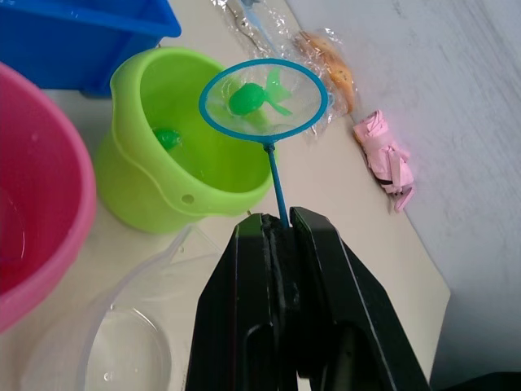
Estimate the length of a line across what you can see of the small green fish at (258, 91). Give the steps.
Physical size ≈ 3.3 cm
Edge pixels: (236, 91), (289, 91)
Apparent size = 289 - 236 = 53 px
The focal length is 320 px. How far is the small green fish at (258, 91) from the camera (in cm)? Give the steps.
Depth = focal length · physical size / apparent size = 320 · 3.3 / 53 = 19.9 cm
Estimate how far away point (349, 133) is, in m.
0.608
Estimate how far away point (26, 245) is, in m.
0.176
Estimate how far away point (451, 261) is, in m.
0.646
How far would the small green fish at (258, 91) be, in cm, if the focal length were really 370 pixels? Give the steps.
Depth = focal length · physical size / apparent size = 370 · 3.3 / 53 = 23.0 cm
